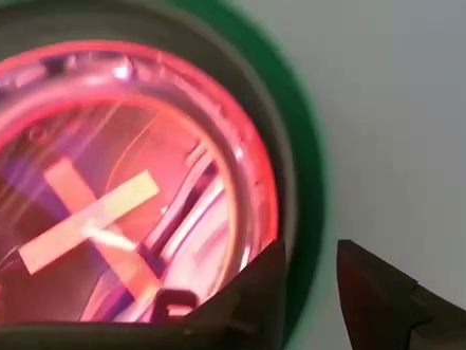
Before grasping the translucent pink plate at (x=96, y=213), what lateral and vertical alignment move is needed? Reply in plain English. In the wrist camera view, aligning the jaws with the translucent pink plate at (x=96, y=213) takes a move of 8.1 cm left and 0.3 cm up.
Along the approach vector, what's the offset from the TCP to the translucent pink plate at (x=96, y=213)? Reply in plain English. Along the tool axis, the translucent pink plate at (x=96, y=213) sits beyond the tool tip by 2.6 cm.
